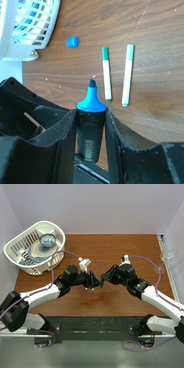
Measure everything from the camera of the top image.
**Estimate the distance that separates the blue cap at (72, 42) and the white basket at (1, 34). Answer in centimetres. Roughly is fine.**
18 cm

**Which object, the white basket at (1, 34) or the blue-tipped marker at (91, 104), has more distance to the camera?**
The white basket

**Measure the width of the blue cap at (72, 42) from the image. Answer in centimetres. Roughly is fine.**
3 cm

